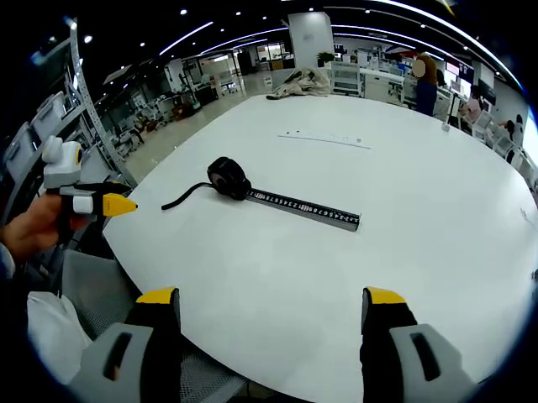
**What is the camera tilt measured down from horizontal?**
46 deg.

